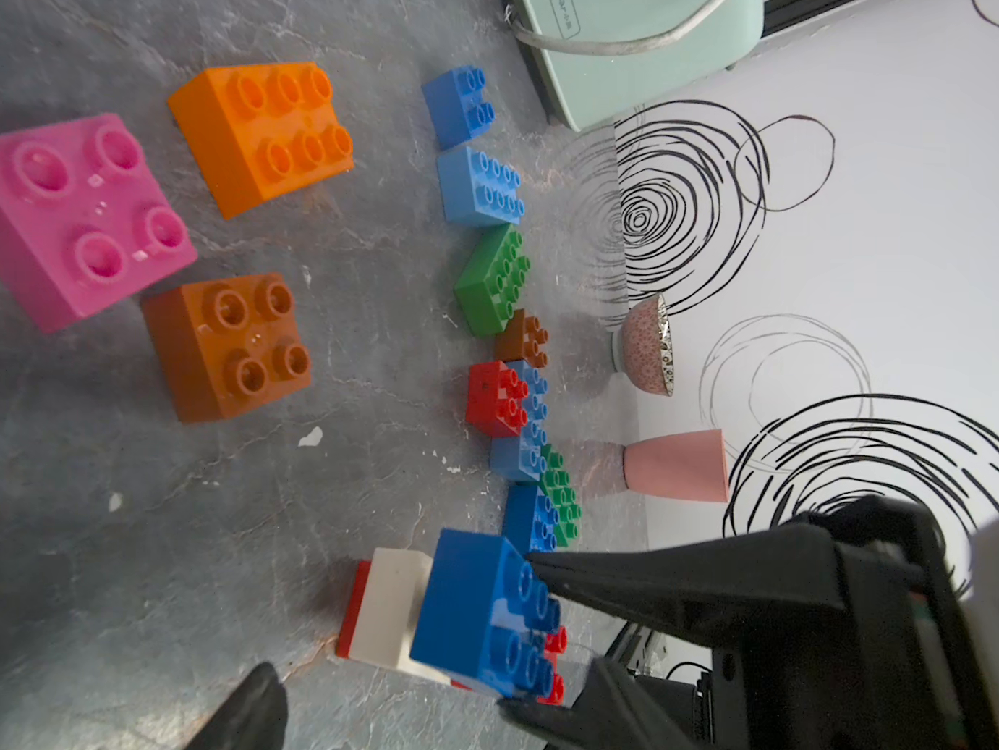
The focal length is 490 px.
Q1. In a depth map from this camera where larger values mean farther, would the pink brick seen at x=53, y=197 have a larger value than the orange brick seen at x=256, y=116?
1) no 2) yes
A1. 1)

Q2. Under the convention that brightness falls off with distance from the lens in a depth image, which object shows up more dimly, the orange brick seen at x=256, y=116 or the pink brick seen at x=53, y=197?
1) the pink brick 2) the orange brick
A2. 2)

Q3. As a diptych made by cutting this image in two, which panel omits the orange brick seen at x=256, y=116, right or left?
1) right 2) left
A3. 1)

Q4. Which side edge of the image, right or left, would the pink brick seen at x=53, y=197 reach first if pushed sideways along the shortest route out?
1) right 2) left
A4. 2)

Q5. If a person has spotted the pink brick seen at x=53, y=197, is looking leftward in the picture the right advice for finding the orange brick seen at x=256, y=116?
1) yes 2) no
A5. 2)

